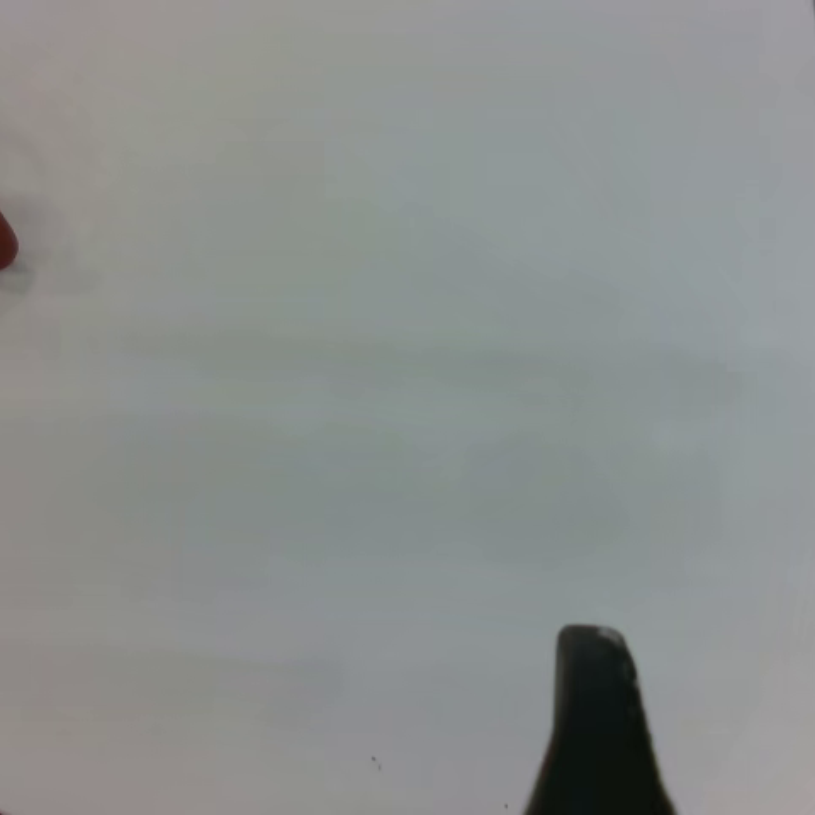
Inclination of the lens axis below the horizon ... 61 deg
